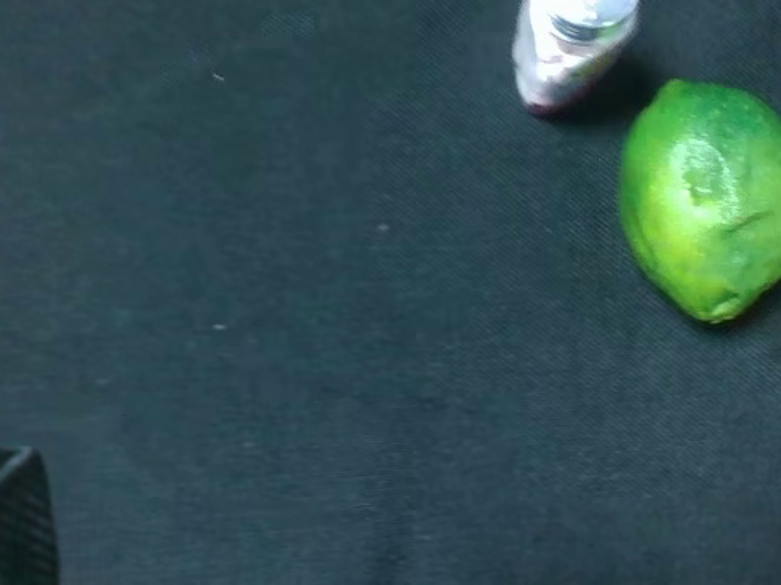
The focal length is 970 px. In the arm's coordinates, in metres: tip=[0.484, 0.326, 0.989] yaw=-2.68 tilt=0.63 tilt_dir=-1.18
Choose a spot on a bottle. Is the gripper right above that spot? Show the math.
Bottle: at (576, 24)
Going straight down, the gripper lands at: (398, 498)
Offset right in the picture ≈ 0.052 m
Offset up in the picture ≈ 0.144 m
Picture right, in the arm's axes = (cos(yaw), sin(yaw)) = (cos(-2.68), sin(-2.68)) = (-0.895, -0.445)
Picture up, in the arm's axes = (-sin(yaw), cos(yaw)) = (0.445, -0.895)
Move = offset right × picture right + offset up × picture up = 0.052 × (-0.895, -0.445) + 0.144 × (0.445, -0.895) = (0.018, -0.152) m
New position = tip + move = (0.484, 0.326) + (0.018, -0.152) = (0.502, 0.174) m
Distance to move = √(0.018² + (-0.152)²) = 0.153 m
Lined up (within 0.02 m)? 0.153 ≥ 0.02, so no
